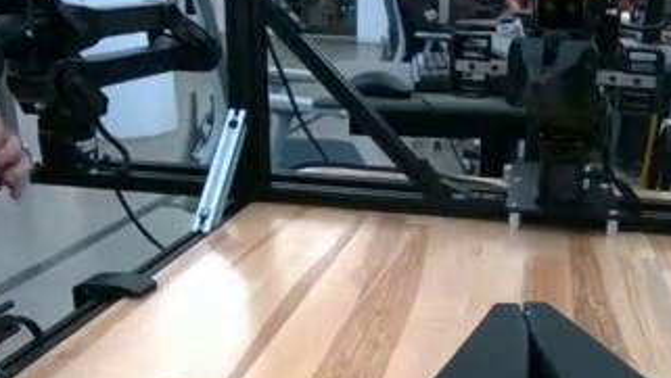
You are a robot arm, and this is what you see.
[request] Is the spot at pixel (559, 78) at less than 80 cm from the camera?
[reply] Yes
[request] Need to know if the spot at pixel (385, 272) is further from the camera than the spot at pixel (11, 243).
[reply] No
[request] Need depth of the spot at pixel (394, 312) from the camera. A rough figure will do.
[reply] 54 cm
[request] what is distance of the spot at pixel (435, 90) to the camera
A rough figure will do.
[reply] 120 cm
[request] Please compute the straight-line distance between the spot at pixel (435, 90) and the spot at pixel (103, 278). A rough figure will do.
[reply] 75 cm
